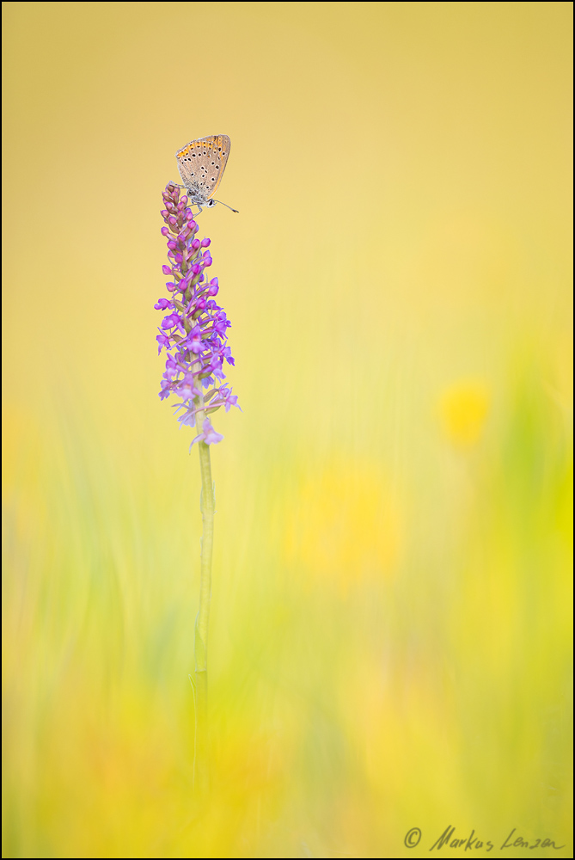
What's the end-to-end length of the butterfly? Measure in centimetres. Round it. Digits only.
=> 2
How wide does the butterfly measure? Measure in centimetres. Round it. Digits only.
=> 1
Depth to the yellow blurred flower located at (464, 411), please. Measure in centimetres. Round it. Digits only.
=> 20
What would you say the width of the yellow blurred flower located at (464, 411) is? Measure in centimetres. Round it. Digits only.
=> 2
